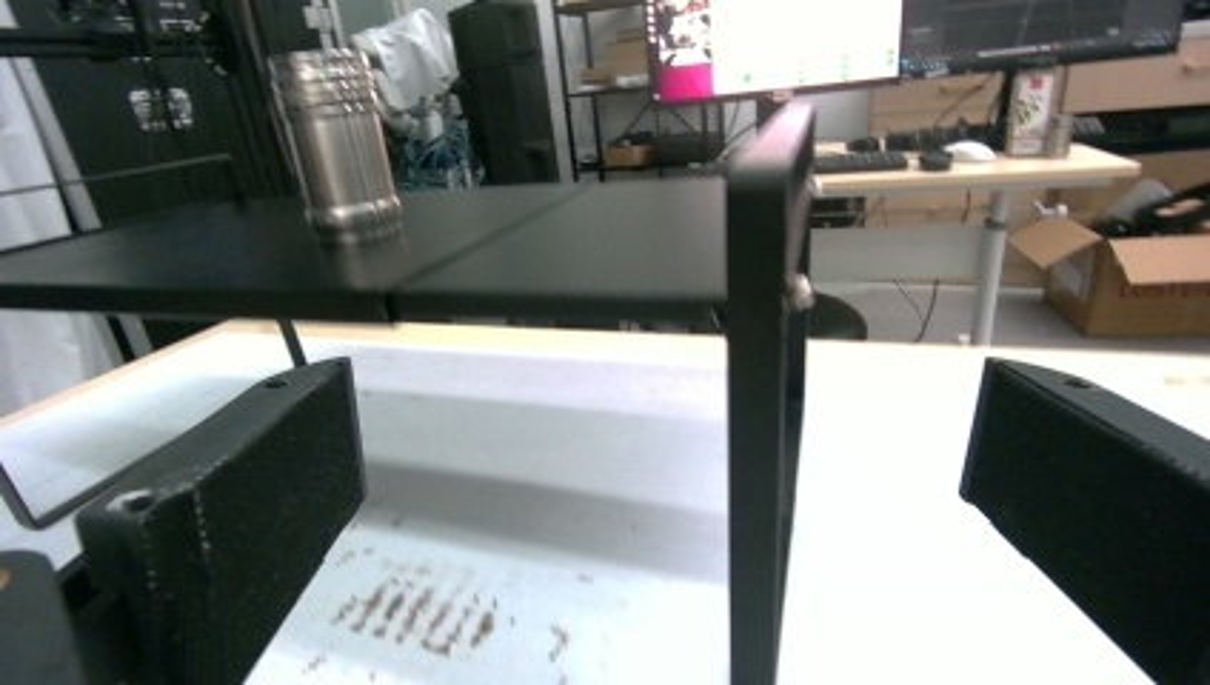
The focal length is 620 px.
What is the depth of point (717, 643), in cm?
23.8
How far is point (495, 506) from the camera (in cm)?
33.0
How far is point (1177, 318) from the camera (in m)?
1.727
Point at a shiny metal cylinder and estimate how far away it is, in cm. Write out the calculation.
Location: (321, 78)
Endpoints: (291, 155), (380, 135)
Size in pixels = sqrt((380 - 291)^2 + (155 - 135)^2) = 91 px
Real size ≈ 3.9 cm
Depth = focal length * real size / size in pixels = 620 * 3.9 / 91 = 26.6 cm
